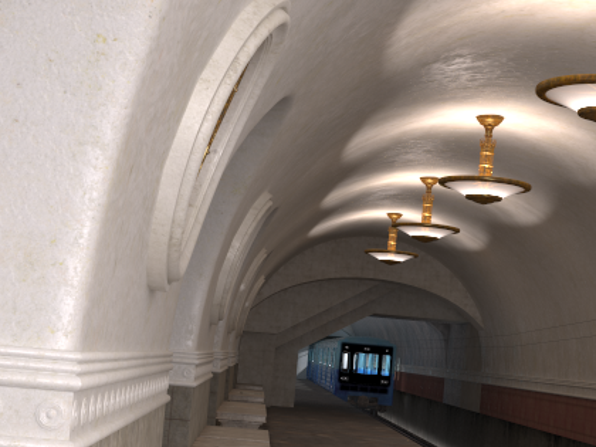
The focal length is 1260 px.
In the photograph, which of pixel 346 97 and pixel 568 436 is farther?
pixel 568 436

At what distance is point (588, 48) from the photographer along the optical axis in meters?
10.4

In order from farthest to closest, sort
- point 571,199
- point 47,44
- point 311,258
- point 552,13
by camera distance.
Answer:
point 311,258 > point 571,199 > point 552,13 > point 47,44

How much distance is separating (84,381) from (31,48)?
0.84 m

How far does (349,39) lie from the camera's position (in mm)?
7724

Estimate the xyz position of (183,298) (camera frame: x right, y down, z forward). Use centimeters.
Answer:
(-83, 55, 917)

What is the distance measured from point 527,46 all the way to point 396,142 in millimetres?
4428

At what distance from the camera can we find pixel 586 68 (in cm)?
1108

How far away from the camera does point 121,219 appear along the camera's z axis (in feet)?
11.8

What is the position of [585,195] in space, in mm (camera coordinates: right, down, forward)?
(3582, -353, 15582)

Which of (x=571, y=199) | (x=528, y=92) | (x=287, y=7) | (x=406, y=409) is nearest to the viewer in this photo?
(x=287, y=7)

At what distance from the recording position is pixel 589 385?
62.8ft

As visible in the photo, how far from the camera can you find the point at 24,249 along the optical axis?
318 centimetres

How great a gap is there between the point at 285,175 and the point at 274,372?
1893cm

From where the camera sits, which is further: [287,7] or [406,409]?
[406,409]

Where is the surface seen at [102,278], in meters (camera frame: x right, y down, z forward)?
(-0.53, 0.15, 3.45)

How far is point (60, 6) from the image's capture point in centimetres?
312

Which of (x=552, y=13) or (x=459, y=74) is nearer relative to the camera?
(x=552, y=13)

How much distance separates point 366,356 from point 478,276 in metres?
20.2

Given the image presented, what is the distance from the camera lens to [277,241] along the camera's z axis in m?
18.9

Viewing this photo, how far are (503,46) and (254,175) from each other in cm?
277

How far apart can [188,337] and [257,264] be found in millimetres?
7315

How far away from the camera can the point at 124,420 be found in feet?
14.0
